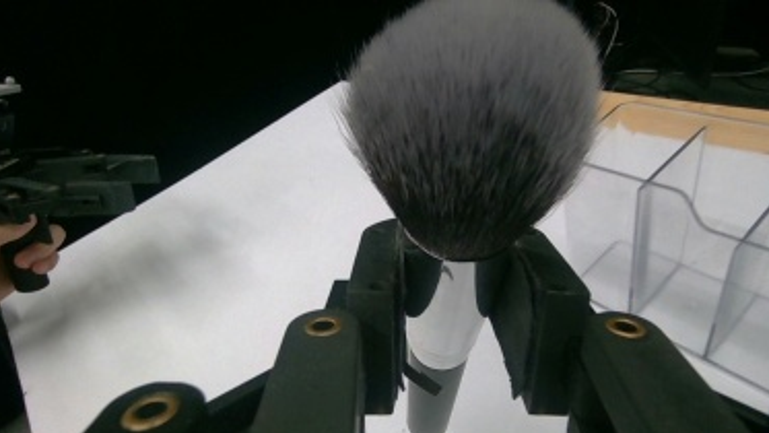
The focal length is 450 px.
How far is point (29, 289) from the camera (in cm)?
36.5
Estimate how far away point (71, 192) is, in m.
0.314
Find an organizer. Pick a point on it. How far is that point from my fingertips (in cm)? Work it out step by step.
Where the fingertips would meet: at (449, 273), depth: about 11.2 cm
Organizer: at (708, 205), depth: about 23.9 cm
Forward = object depth - fingertip depth = 23.9 - 11.2 = 12.7 cm
Right of the fingertips: about 14.9 cm
Down from the fingertips: about -2.9 cm
Straight-line distance = sqrt(forward^2 + right^2 + down^2) = sqrt(12.7^2 + 14.9^2 + (-2.9)^2) = 19.8 cm
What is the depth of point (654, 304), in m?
0.232
